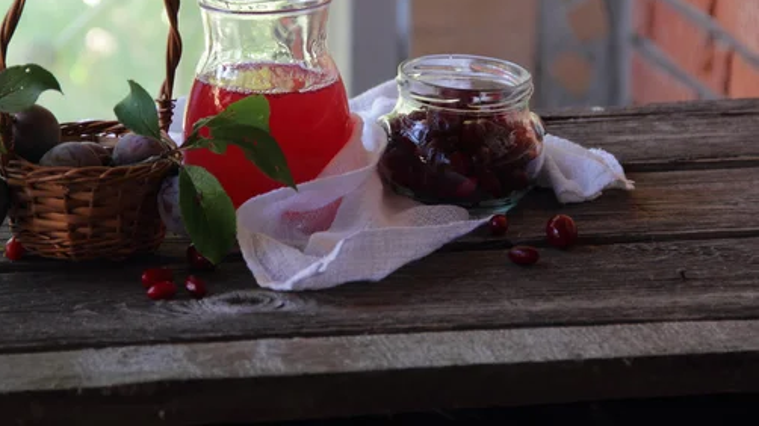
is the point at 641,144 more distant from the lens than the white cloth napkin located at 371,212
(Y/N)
Y
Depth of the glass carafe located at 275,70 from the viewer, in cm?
About 141.3 centimetres.
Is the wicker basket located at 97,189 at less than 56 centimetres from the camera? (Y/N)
N
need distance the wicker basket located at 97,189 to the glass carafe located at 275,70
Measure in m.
Looks like 0.179 metres.
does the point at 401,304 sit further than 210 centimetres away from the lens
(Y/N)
N
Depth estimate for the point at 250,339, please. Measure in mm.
The point at 250,339 sits about 1256 millimetres away.
